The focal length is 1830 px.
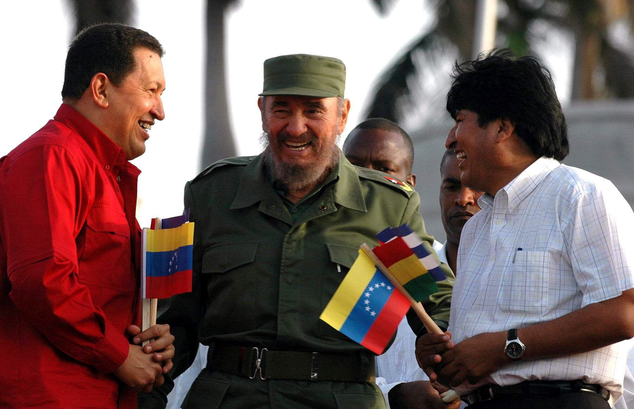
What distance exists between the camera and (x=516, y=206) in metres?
7.34

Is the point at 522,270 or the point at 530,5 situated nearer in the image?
the point at 522,270

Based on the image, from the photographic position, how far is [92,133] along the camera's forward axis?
298 inches

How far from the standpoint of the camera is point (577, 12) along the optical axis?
44.1m

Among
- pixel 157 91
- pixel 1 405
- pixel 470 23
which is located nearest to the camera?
pixel 1 405

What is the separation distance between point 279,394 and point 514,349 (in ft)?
4.58

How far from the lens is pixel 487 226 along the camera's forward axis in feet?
25.2

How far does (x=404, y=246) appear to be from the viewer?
7.00 m

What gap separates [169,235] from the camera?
761cm

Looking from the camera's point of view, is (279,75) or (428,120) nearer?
(279,75)

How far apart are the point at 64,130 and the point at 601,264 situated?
7.41 ft

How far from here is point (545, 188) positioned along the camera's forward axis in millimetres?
7199

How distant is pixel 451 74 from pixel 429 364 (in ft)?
5.04

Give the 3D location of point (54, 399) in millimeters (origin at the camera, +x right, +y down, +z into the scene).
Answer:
(-973, 724, 6781)

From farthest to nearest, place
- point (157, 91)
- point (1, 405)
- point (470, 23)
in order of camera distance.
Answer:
point (470, 23) → point (157, 91) → point (1, 405)

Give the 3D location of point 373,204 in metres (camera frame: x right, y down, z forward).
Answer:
(0.26, 0.00, 8.51)

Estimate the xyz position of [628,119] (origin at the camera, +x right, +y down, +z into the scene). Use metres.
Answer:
(4.57, -1.25, 26.78)

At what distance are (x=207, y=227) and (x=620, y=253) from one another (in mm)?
2467

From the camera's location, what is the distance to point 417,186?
1098 inches

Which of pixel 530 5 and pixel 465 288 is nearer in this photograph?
pixel 465 288

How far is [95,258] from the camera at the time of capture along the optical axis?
23.8ft

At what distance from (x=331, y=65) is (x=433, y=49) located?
115 feet

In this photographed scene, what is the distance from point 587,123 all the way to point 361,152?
15802 mm
